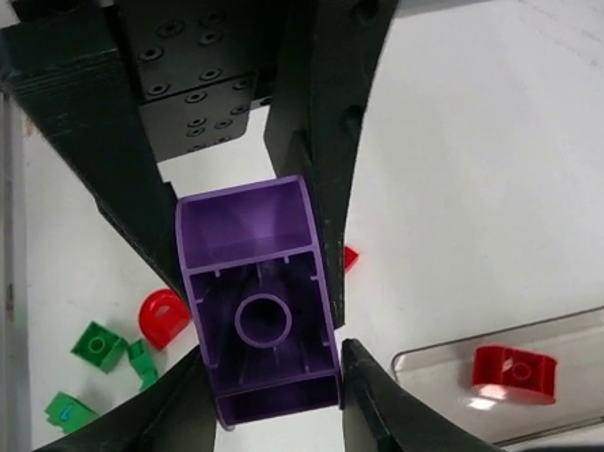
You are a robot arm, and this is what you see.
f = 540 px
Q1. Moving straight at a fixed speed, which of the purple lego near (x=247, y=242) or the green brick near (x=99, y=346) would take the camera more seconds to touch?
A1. the green brick

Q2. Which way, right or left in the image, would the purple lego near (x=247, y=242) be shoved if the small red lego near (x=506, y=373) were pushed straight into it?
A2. left

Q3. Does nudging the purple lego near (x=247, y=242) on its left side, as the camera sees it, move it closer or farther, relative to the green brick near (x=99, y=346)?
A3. farther

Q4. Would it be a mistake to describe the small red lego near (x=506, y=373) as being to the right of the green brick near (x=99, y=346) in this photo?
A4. no

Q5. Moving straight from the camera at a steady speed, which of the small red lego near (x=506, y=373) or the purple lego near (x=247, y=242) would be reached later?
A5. the small red lego

